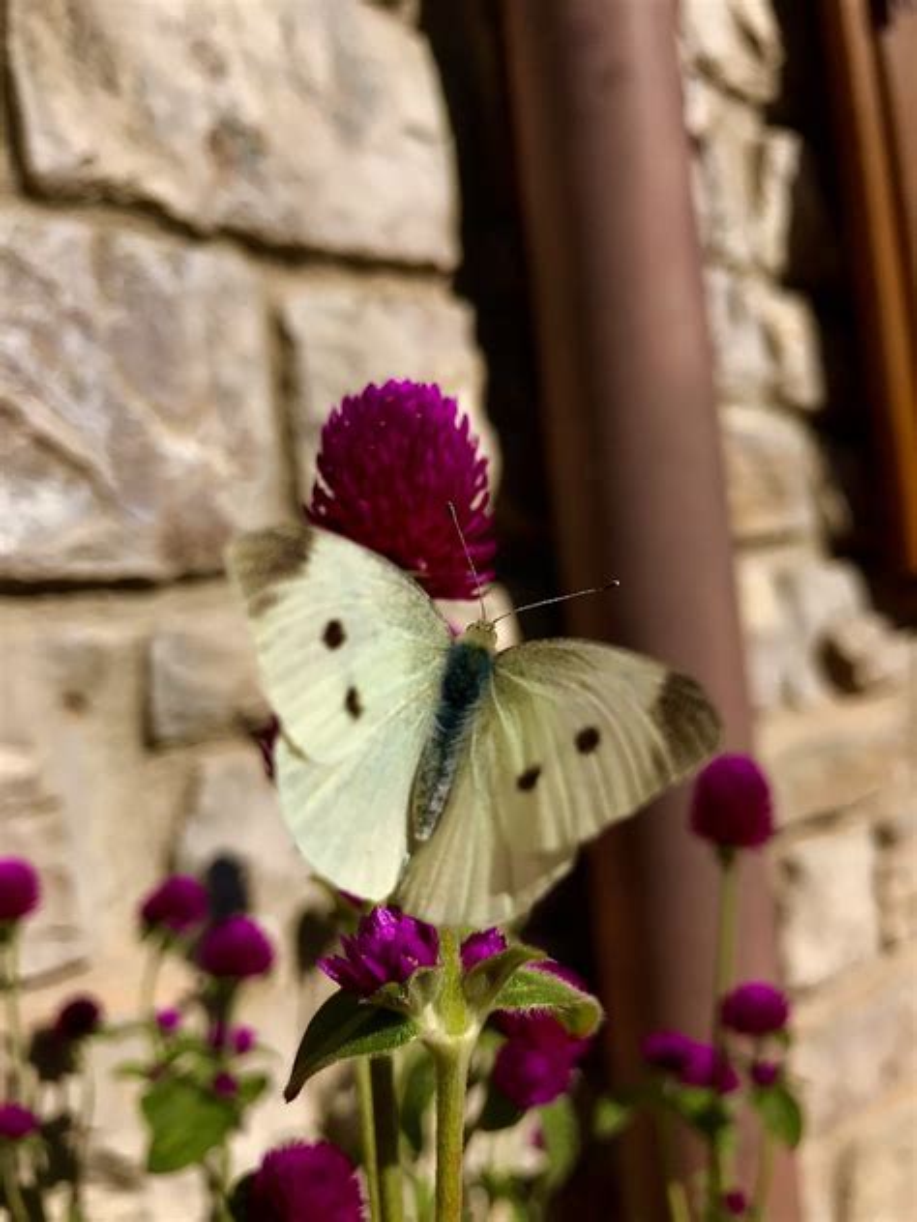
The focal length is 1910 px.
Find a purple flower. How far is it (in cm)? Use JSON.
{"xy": [407, 484], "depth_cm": 19.0}
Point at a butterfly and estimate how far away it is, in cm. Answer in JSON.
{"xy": [445, 731], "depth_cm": 18.5}
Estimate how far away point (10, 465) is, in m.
0.272
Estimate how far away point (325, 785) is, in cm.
18.0
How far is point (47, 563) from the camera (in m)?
0.277
